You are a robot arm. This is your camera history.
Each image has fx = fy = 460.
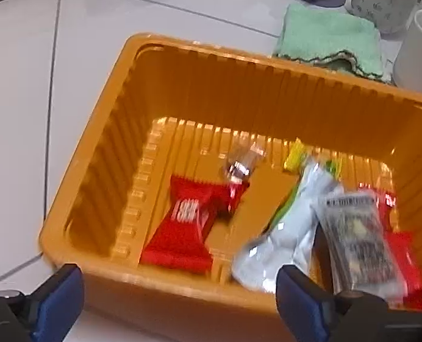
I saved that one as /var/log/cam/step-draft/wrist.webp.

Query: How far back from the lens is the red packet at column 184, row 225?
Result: 291 mm from the camera.
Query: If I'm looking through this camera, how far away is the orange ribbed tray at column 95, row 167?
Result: About 268 mm.
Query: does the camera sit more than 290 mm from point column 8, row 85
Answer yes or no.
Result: yes
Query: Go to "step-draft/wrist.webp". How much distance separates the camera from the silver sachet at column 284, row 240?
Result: 300 mm.
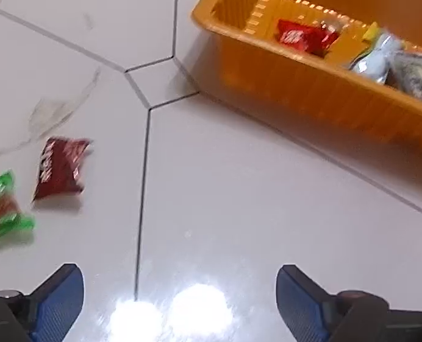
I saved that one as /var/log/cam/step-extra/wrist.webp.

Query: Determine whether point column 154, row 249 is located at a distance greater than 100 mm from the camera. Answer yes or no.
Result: yes
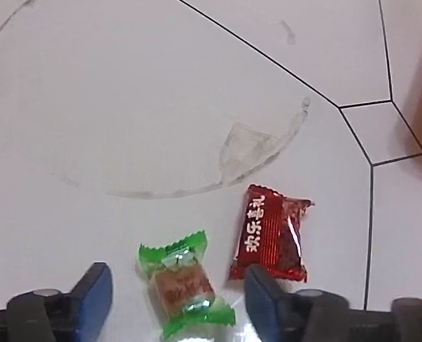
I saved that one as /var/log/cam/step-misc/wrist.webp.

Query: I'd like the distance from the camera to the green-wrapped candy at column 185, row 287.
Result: Maybe 181 mm.
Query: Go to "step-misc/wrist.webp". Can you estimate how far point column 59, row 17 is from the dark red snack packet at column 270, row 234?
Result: About 207 mm.
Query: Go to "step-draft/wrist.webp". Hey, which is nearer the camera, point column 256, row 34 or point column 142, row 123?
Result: Point column 142, row 123 is closer.
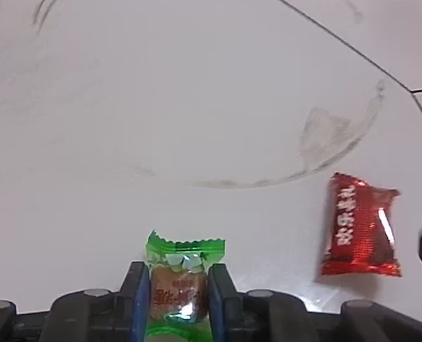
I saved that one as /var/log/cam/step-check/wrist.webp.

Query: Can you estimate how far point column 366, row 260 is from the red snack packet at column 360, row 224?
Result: Around 17 mm.
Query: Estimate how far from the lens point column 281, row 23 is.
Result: Close to 272 mm.
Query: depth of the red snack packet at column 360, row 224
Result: Its depth is about 189 mm.
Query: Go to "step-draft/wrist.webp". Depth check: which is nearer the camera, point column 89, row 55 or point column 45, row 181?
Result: The nearer one is point column 45, row 181.
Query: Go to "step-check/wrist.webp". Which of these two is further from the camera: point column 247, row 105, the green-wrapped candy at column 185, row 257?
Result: Point column 247, row 105 sits farther back.
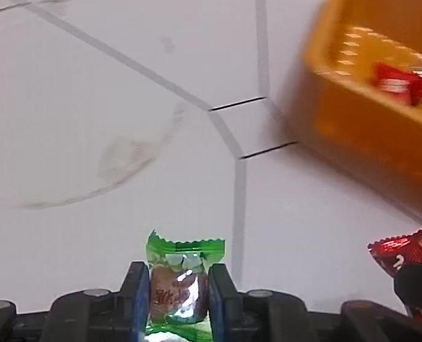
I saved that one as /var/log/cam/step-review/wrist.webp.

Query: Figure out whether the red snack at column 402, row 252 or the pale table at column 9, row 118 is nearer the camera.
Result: Closer: the red snack
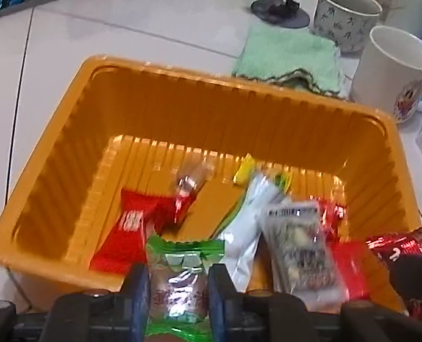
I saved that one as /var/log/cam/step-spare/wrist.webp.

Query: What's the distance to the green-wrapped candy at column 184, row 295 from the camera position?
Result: I'd say 147 mm.
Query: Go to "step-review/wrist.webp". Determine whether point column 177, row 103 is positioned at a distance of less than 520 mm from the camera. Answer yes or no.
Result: yes
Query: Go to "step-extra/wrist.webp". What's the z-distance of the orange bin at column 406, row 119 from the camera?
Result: The orange bin at column 406, row 119 sits about 316 mm away.
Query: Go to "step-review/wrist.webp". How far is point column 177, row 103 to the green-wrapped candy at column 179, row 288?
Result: It comes to 190 mm.
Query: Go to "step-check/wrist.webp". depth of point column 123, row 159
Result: Looks like 210 mm.
